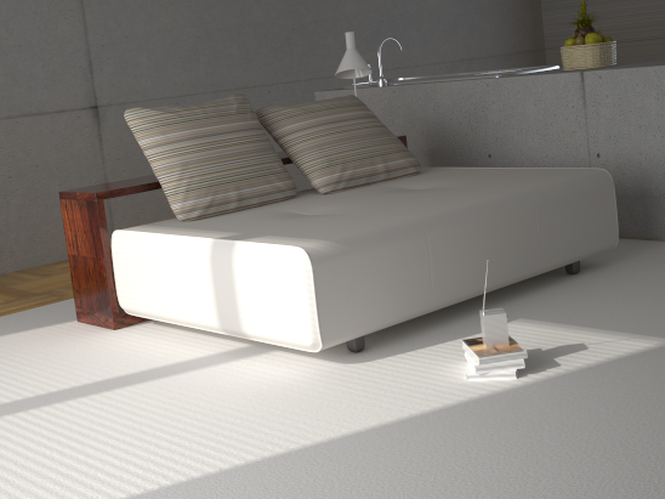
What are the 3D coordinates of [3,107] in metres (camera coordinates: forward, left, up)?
(7.58, 2.33, 1.01)

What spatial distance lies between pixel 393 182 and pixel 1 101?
3.13m

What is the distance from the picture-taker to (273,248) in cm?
448

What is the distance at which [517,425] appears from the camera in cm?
357

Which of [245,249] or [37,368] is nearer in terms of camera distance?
[245,249]

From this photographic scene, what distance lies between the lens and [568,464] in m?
3.21

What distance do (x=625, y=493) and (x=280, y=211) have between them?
286 centimetres

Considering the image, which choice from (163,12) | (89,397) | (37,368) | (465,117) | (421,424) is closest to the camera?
(421,424)

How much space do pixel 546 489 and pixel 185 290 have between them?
241cm

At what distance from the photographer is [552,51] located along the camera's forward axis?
11.5 meters

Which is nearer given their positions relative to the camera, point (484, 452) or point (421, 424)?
point (484, 452)

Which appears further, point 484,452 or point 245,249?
point 245,249

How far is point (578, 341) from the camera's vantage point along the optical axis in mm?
4430

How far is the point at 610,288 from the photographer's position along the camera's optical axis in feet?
17.2

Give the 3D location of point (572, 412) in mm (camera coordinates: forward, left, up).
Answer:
(3636, -806, -544)

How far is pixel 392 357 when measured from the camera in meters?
4.51

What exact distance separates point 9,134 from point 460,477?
5381mm

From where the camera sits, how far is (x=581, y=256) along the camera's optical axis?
5.52 meters

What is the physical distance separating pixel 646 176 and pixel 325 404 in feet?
10.1

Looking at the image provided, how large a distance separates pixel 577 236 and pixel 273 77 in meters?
4.30

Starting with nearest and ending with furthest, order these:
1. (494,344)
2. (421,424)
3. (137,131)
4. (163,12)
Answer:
(421,424)
(494,344)
(137,131)
(163,12)

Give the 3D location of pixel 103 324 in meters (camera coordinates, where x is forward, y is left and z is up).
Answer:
(5.64, 1.19, -0.39)

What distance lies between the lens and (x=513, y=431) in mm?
3522
